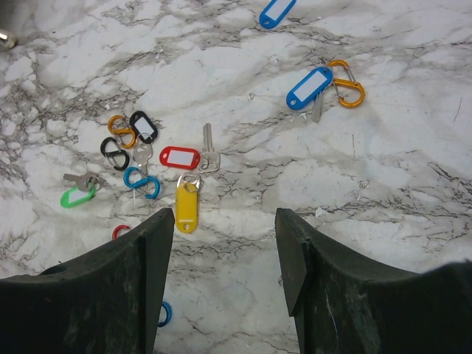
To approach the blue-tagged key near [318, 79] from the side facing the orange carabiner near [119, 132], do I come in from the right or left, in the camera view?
left
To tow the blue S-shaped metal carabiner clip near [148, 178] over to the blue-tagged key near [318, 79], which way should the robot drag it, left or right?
right
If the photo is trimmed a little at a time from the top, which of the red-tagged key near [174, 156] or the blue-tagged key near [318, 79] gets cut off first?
the blue-tagged key
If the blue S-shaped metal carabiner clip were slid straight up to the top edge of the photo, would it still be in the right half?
no
